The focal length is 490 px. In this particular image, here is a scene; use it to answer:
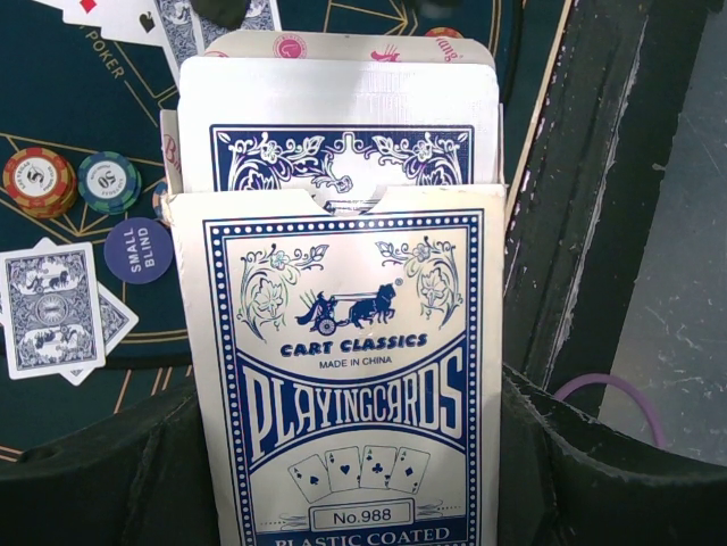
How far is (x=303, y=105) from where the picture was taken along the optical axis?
95 mm

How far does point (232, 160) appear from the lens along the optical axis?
9.4 cm

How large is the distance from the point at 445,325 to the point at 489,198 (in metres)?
0.03

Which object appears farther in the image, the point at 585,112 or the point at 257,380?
the point at 585,112

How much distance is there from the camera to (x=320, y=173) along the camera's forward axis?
0.10 meters

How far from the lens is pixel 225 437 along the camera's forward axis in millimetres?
97

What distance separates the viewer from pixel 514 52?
15.08 inches

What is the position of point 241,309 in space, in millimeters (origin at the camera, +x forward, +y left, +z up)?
(95, 23, -7)

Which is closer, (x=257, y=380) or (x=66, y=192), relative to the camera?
(x=257, y=380)

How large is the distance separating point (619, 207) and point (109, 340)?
398 mm

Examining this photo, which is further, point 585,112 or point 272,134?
point 585,112

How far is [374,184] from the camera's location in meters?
0.10

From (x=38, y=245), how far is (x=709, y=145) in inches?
20.60

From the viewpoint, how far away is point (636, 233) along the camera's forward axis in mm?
379

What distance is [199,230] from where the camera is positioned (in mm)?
92

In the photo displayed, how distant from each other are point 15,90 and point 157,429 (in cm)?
37.8

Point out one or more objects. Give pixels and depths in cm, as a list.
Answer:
- blue-and-white playing card box (343, 375): 9.8 cm
- teal chip (106, 179): 34.8 cm
- orange chip (40, 180): 33.2 cm
- blue disc (139, 250): 35.3 cm

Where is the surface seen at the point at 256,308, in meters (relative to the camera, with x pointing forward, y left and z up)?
(0.095, 0.020, -0.007)
